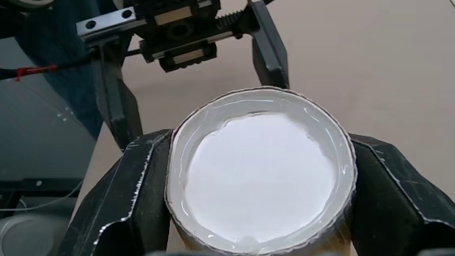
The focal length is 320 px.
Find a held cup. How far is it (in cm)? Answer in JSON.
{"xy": [262, 167], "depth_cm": 8.9}
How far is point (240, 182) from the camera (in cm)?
8.7
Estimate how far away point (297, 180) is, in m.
0.084
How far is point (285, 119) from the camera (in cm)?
9.7
